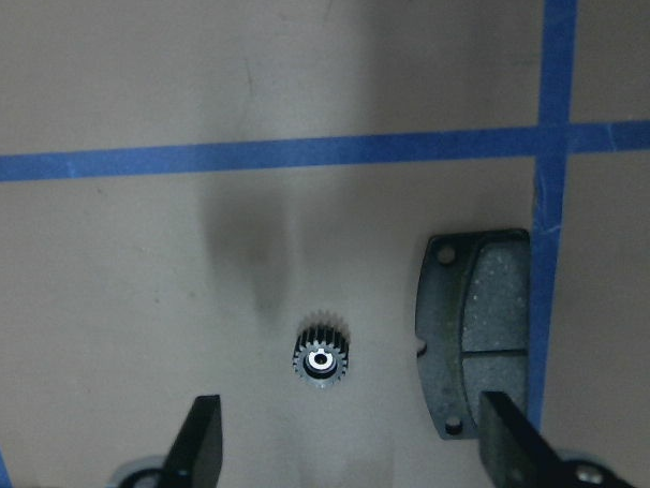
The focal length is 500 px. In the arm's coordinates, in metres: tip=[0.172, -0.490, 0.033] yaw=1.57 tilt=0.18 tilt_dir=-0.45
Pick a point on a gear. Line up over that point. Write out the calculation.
Gear: at (320, 356)
Spot straight below the gripper: (349, 357)
Error right in the image ≈ -0.012 m
Error up in the image ≈ -0.001 m
Image right, in the arm's axes = (cos(yaw), sin(yaw)) = (cos(1.57), sin(1.57)) = (0.001, 1.000)
Image up, in the arm's axes = (-sin(yaw), cos(yaw)) = (-1.000, 0.001)
Move = error right * image right + error up * image up = -0.012 * (0.001, 1.000) + (-0.001) * (-1.000, 0.001) = (0.001, -0.012) m
Goal = tip + move = (0.172, -0.490) + (0.001, -0.012) = (0.173, -0.502) m
Length of the move = sqrt(0.001^2 + (-0.012)^2) = 0.012 m
Already lined up (within 0.02 m)? 0.012 < 0.02, so yes
